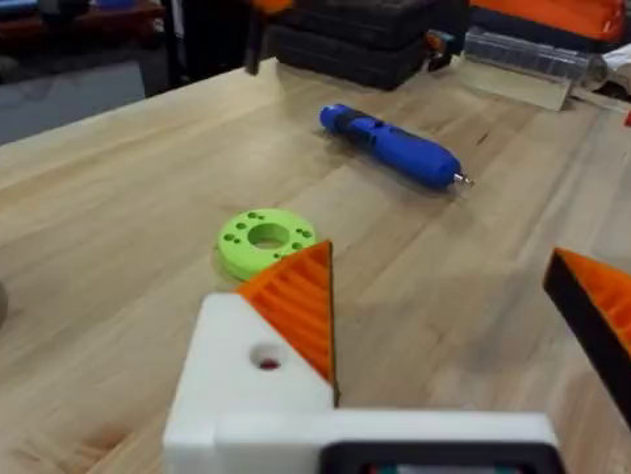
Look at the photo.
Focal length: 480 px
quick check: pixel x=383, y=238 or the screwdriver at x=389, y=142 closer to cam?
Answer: pixel x=383, y=238
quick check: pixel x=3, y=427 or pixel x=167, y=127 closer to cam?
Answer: pixel x=3, y=427
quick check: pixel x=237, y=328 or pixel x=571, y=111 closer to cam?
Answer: pixel x=237, y=328
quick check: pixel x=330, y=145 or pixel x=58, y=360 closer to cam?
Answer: pixel x=58, y=360
